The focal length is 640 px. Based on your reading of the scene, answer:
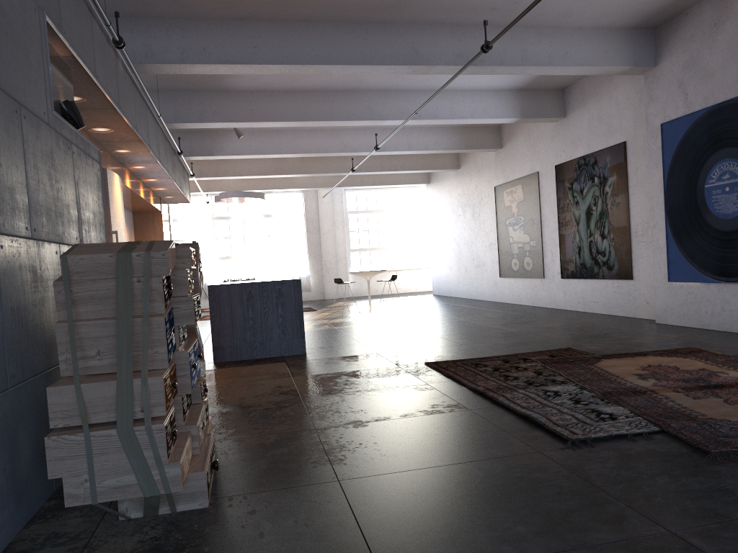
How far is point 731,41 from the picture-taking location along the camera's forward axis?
7.23 metres

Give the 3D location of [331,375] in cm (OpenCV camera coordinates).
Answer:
(-65, 85, 639)

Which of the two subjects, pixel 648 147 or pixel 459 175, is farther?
pixel 459 175

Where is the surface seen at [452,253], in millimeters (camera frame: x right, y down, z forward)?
(1596, -1044, 18181)

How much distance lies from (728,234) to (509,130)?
7.02m

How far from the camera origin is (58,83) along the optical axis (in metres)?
4.45

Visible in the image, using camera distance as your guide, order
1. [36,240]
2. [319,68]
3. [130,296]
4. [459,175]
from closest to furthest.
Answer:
[130,296] < [36,240] < [319,68] < [459,175]

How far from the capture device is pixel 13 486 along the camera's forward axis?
281 cm

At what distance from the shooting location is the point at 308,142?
13256 mm

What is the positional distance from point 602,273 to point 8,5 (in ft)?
30.2

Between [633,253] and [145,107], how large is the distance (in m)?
7.18

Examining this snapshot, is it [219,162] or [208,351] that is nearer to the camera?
[208,351]

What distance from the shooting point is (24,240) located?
3193mm

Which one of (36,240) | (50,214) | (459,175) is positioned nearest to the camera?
(36,240)

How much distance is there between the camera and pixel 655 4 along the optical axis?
25.1 feet

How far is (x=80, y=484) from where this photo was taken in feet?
8.65

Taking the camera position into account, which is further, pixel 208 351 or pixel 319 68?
pixel 208 351

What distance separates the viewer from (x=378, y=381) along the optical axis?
5864mm

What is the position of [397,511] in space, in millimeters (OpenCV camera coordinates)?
(7, 963, 2777)

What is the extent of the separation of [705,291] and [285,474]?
6417mm

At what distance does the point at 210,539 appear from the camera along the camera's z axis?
2.61m

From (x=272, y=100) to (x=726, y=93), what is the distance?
6.51 metres

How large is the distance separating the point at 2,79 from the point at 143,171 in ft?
22.7
